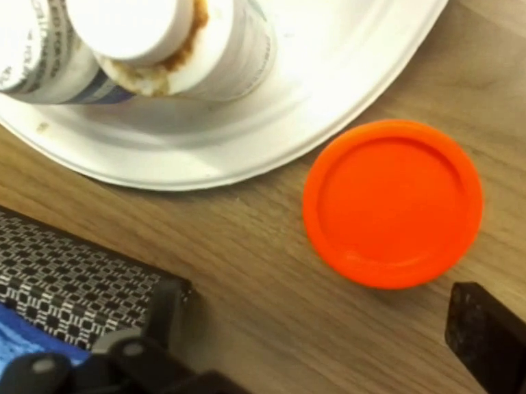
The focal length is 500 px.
Query: What does the orange lid measure across? Use centimeters. Leave out the unit.
Result: 5.1
Query: Depth-wise, the white plate or the orange lid: which comes first?
Result: orange lid
